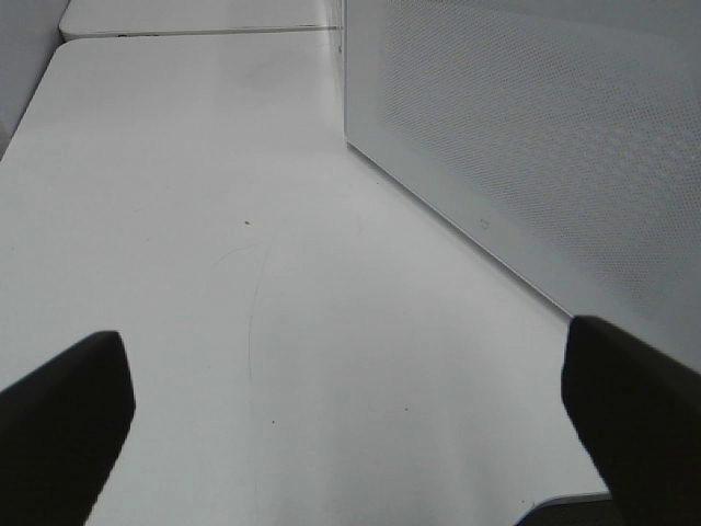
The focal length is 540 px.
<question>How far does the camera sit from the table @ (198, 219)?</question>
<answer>48.3 centimetres</answer>
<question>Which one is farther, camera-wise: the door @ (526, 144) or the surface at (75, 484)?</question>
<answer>the door @ (526, 144)</answer>
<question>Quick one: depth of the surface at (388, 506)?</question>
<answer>32.9 centimetres</answer>
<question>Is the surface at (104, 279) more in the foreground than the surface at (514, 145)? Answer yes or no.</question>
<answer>no</answer>
